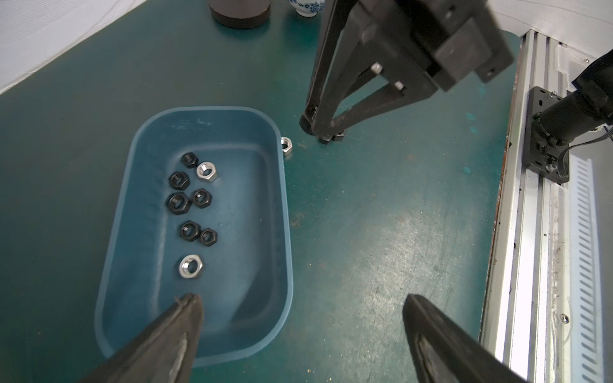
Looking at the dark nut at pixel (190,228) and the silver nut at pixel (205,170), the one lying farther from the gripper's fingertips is the silver nut.
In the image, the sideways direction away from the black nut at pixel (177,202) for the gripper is right.
